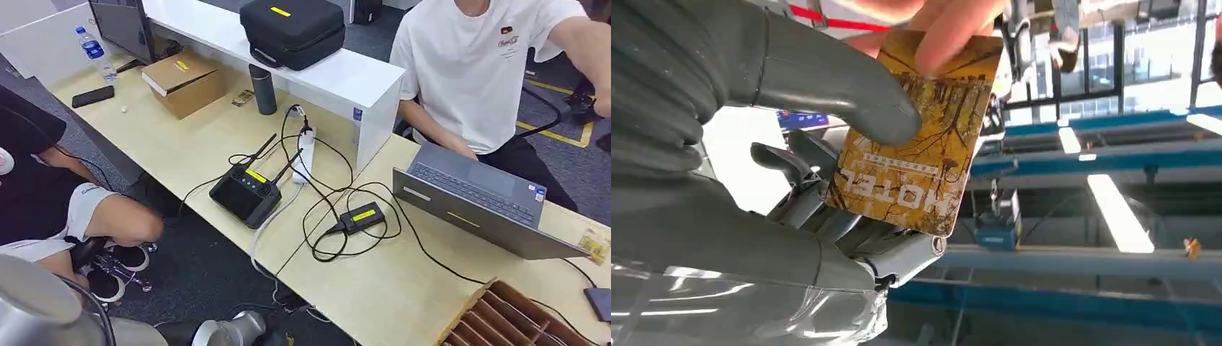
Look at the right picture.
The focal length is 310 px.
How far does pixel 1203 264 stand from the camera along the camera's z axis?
1.724 m

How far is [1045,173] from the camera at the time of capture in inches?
158.03

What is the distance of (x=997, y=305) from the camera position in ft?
6.346

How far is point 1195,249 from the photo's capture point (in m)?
1.771

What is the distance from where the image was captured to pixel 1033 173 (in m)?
4.062

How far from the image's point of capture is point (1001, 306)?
1.929 m

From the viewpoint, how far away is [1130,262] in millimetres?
1885

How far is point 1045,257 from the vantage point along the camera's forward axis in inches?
81.36

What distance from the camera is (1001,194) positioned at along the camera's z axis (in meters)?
2.115
